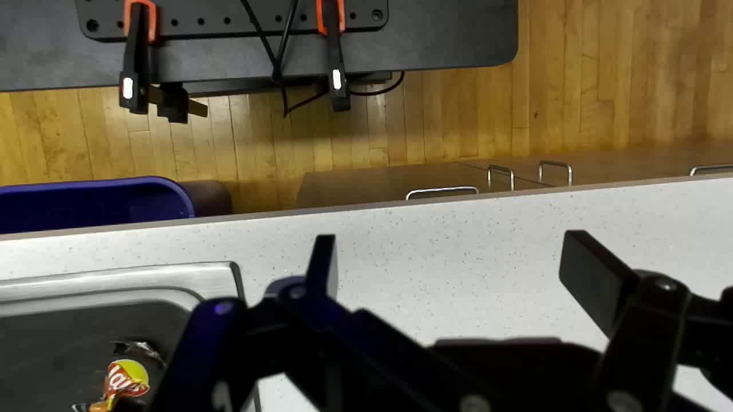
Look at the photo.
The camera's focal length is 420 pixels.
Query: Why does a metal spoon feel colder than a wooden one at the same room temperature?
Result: Metal conducts heat away from your hand faster than wood does.
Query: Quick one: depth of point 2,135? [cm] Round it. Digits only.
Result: 119
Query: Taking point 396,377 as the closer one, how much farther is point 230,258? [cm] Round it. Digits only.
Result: 37
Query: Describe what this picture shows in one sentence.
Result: A robot's black gripper hangs over a speckled white countertop with a metal sink holding a crumpled Lay's packet, with a wooden floor, a blue bin and a dark table with clamps beyond it.
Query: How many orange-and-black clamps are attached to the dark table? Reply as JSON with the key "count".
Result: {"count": 2}
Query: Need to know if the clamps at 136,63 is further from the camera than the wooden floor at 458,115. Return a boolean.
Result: False
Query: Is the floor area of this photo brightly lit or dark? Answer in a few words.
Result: Fairly brightly lit
